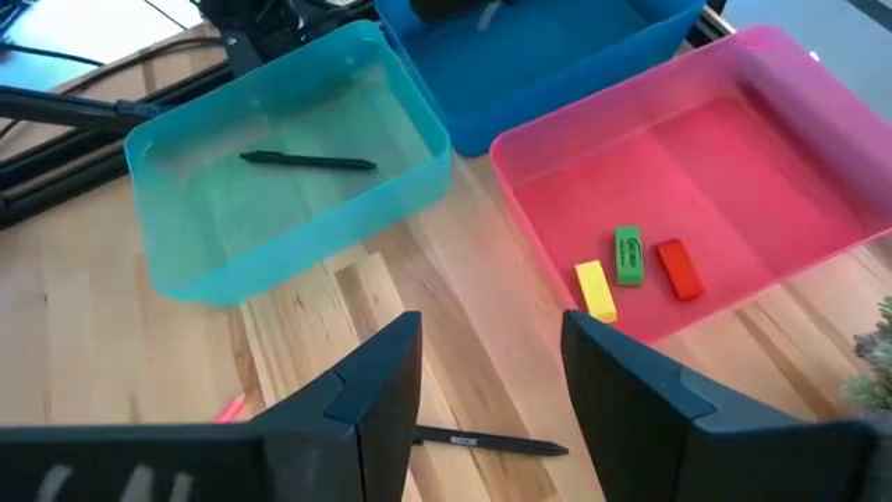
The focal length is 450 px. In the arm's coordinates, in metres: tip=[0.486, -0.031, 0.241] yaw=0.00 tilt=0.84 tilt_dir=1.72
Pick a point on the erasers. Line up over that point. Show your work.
Erasers: pixel (634, 268)
Spot straight below the gripper: (526, 428)
Error right in the picture ≈ 0.091 m
Error up in the picture ≈ 0.115 m
Picture right, in the arm's axes = (cos(yaw), sin(yaw)) = (cos(0.00), sin(0.00)) = (1.000, 0.000)
Picture up, in the arm's axes = (-sin(yaw), cos(yaw)) = (0.000, 1.000)
Move = error right · picture right + error up · picture up = 0.091 · (1.000, 0.000) + 0.115 · (0.000, 1.000) = (0.091, 0.115) m
Target = tip + move = (0.486, -0.031) + (0.091, 0.115) = (0.577, 0.084) m
Distance to move = √(0.091² + 0.115²) = 0.147 m
Lined up before the move (within 0.02 m)? 0.147 ≥ 0.02, so no
